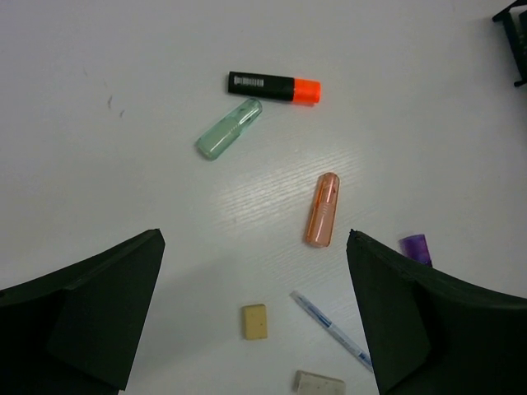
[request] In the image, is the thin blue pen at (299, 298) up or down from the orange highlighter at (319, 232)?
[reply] down
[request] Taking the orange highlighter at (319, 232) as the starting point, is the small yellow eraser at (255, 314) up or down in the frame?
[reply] down
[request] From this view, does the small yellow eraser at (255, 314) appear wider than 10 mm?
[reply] yes
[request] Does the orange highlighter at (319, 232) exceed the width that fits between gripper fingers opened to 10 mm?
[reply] yes
